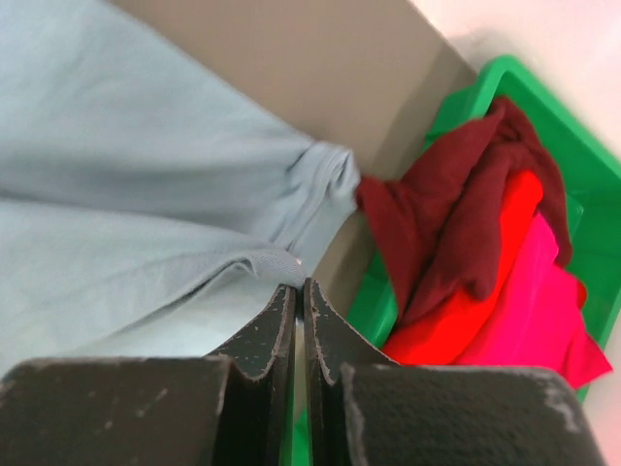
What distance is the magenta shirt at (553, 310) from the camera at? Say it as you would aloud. thirty-two centimetres
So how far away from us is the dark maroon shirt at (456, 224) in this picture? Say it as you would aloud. twenty-three centimetres
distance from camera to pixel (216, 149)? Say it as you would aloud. twenty-four centimetres
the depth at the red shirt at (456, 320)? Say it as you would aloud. twenty-four centimetres
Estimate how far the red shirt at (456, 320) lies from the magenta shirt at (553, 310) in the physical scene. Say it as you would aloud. fourteen centimetres
